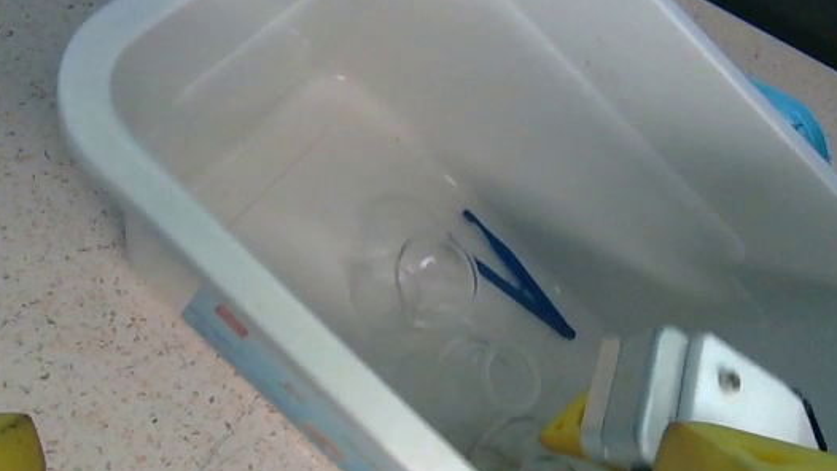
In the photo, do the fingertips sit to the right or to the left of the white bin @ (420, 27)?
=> Left
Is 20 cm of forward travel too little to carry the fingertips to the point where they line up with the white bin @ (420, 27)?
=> Yes
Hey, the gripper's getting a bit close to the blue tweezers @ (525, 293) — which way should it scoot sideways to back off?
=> Left
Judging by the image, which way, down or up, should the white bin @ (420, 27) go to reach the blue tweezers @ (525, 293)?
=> Down
